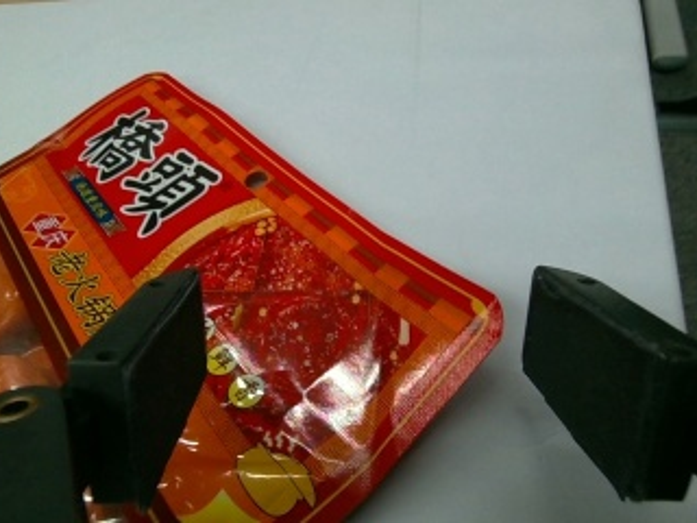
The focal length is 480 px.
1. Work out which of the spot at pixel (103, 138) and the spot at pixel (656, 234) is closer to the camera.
The spot at pixel (656, 234).
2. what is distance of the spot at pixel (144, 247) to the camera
14.4 cm.
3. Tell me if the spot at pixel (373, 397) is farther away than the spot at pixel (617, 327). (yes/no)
Yes.
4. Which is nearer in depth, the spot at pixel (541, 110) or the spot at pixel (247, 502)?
The spot at pixel (247, 502).
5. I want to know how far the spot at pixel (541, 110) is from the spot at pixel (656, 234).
6.0 cm.
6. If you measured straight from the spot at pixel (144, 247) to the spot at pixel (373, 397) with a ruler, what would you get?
8.5 cm.
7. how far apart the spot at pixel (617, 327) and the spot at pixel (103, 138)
18.3 cm.
